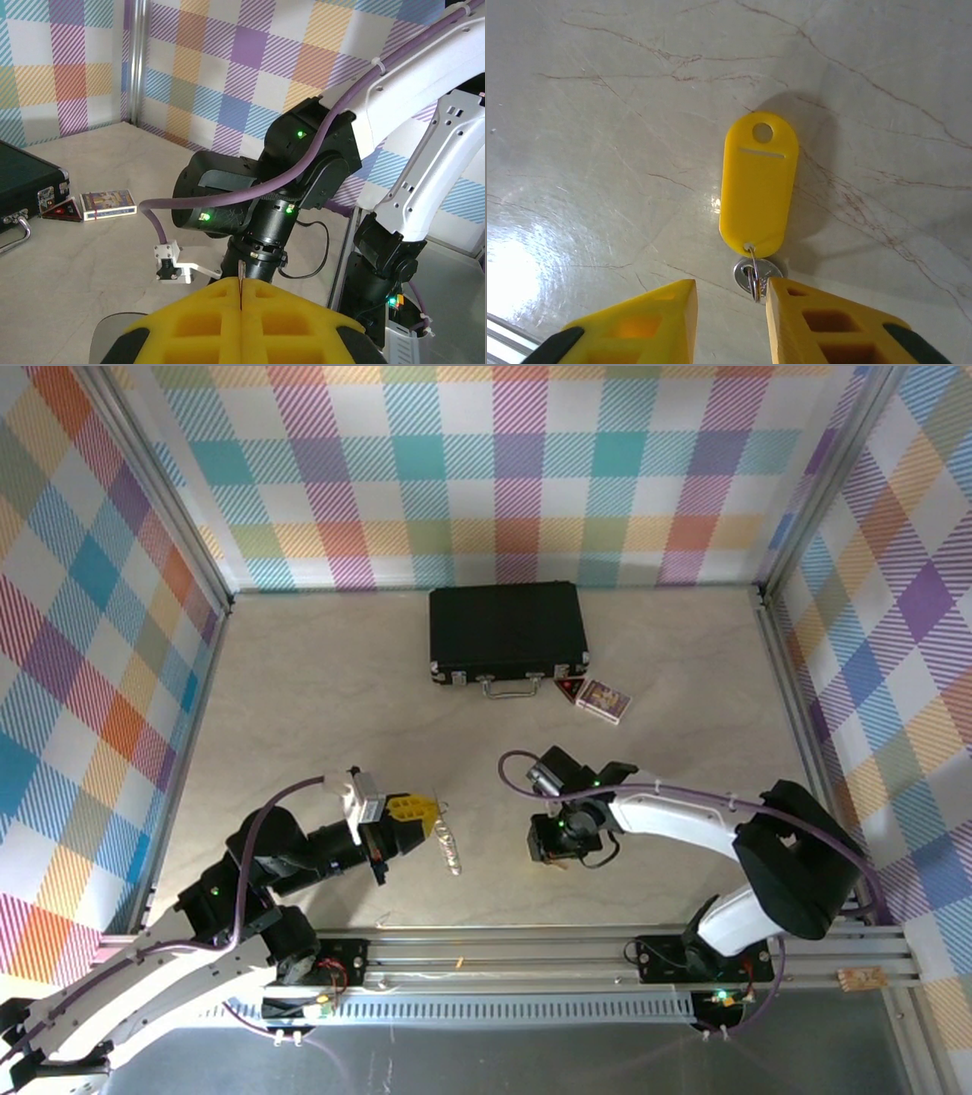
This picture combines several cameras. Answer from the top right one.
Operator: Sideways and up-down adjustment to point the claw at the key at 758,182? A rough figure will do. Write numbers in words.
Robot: One centimetre to the right; three centimetres up.
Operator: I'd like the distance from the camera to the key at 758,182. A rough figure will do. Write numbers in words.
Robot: Nine centimetres.
